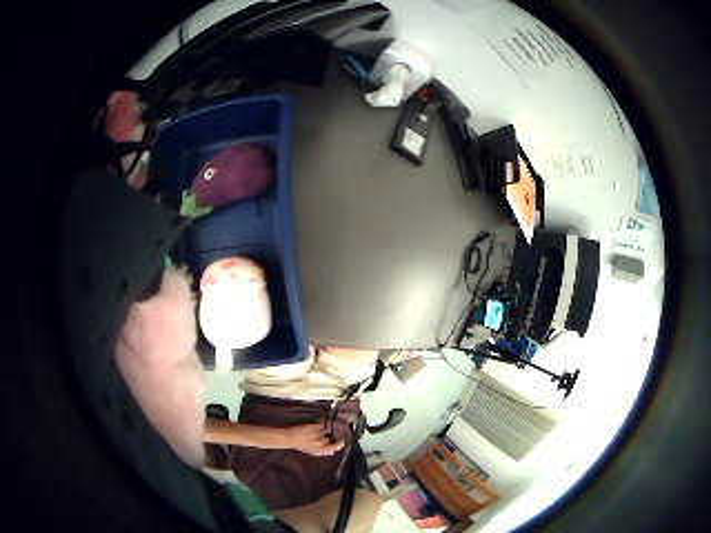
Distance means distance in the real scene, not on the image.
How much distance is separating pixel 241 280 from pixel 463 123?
2.084 feet

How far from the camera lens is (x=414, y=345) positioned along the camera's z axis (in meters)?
0.41

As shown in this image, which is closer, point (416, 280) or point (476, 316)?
point (416, 280)

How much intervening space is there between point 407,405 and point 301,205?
221.1 cm

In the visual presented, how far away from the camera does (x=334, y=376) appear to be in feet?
1.42

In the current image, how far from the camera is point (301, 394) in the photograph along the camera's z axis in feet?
1.22

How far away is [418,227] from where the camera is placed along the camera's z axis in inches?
14.47

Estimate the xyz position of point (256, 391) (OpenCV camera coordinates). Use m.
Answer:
(-0.304, 0.396, 0.348)

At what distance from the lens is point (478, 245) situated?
46.1cm

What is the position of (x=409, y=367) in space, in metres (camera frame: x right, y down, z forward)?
(0.396, 0.895, 1.169)

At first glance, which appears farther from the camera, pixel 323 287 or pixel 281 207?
pixel 323 287

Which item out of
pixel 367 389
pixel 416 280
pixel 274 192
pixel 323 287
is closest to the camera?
pixel 274 192

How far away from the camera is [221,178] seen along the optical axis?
166 mm

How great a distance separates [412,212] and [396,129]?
0.645 ft

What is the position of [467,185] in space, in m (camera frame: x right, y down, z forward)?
(0.304, -0.204, 0.404)

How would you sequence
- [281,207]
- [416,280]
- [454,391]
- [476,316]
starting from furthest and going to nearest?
[454,391]
[476,316]
[416,280]
[281,207]

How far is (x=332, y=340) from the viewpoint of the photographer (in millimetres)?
327

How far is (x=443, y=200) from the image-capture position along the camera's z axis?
1.268 feet

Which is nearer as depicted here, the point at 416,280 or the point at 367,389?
the point at 416,280

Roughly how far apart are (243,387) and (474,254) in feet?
2.72

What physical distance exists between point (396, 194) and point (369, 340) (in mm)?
331

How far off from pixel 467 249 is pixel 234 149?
569 millimetres

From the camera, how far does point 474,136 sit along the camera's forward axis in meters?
0.42
